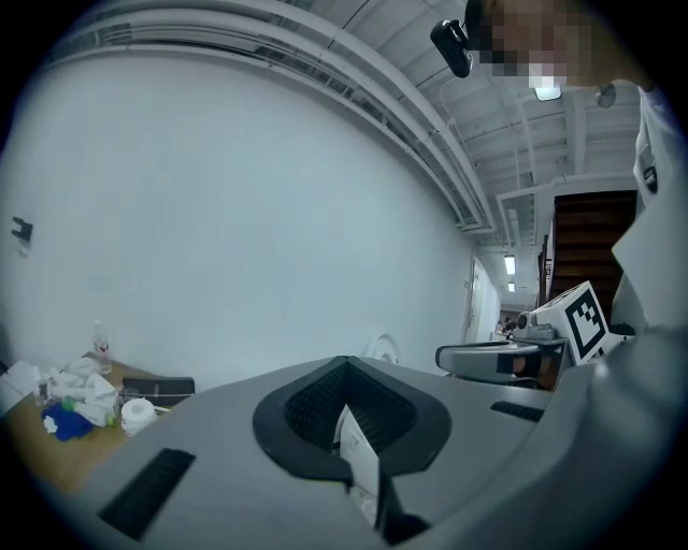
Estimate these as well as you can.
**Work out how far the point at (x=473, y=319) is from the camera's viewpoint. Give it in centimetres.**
248.1

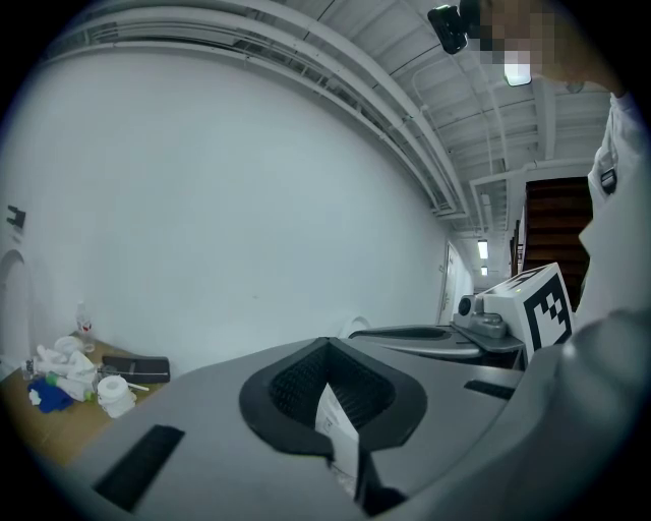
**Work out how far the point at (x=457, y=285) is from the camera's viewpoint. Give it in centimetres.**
288.0

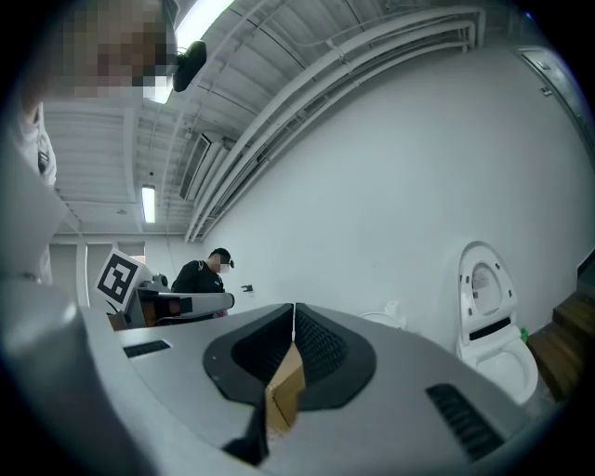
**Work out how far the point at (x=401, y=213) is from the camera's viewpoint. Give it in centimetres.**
84.2

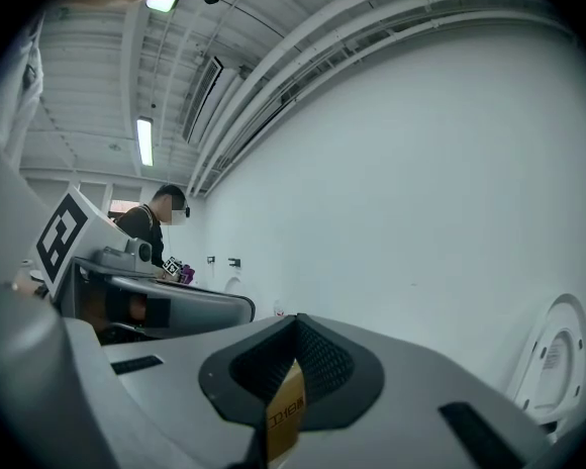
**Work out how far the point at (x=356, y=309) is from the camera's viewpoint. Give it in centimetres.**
71.4

